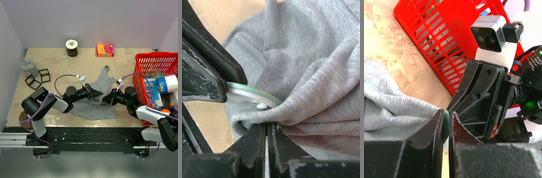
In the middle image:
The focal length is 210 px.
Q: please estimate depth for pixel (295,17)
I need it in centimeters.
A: about 25.6 cm
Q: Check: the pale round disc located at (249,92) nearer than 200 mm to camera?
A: yes
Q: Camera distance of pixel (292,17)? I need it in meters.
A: about 0.260 m
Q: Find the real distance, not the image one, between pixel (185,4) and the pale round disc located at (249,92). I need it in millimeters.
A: about 73 mm
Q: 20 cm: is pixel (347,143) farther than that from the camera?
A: no
